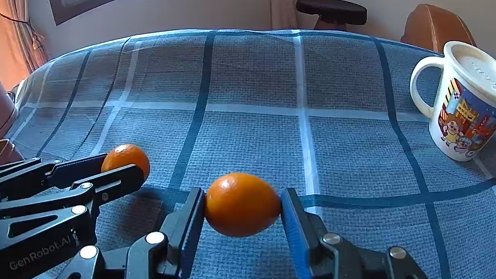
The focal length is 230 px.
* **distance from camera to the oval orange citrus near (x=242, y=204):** 105 mm
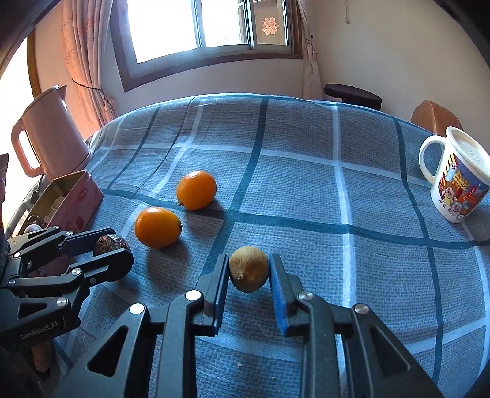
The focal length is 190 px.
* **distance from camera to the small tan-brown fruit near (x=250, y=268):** 105 mm
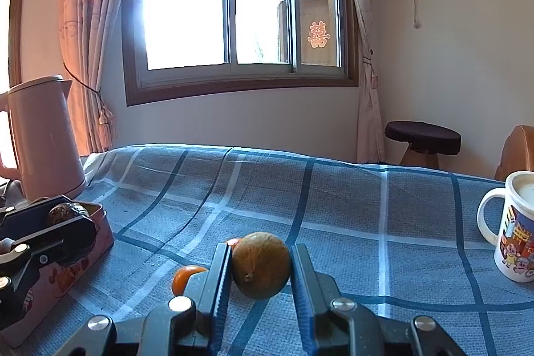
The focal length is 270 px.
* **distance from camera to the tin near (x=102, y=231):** 280 mm
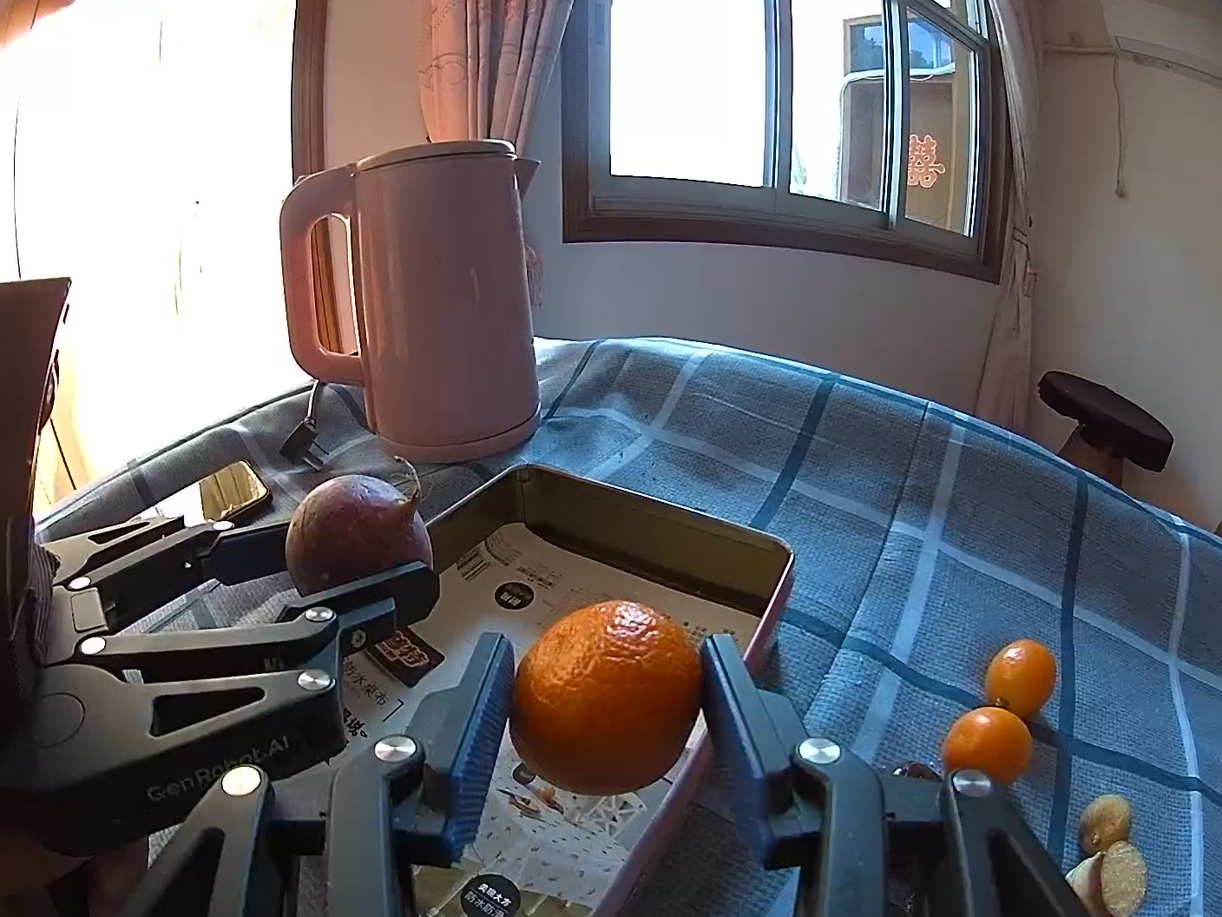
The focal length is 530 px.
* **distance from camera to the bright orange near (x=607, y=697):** 99 mm
